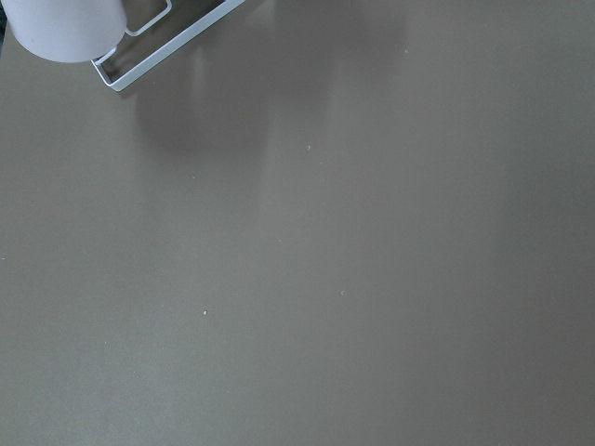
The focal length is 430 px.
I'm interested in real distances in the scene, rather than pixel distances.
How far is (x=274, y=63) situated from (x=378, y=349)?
0.251 meters

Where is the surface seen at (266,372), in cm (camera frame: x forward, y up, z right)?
(35.5, -12.0, -2.6)

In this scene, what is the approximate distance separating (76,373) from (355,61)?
0.357 metres

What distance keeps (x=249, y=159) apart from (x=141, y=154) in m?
0.096

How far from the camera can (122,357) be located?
0.371 meters

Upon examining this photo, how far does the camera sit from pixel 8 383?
383mm

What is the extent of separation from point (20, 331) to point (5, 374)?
0.042 metres

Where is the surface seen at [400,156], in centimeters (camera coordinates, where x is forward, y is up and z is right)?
(34.9, 5.6, 8.2)

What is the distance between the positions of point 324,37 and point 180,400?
327 mm

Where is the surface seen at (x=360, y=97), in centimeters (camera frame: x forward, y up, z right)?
(35.5, 10.5, 5.1)

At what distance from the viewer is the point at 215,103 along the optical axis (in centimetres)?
37.0

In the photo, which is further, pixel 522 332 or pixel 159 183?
pixel 159 183

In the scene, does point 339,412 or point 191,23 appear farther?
point 191,23

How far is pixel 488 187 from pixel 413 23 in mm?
146

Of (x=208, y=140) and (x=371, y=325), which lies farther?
(x=208, y=140)

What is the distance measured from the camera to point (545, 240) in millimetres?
333

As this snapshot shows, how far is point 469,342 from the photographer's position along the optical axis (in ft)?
1.104

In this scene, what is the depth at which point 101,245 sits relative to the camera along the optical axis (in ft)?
1.239

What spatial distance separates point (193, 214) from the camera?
1.209 ft

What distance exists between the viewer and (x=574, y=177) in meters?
0.332

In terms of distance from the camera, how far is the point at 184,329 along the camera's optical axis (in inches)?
14.38
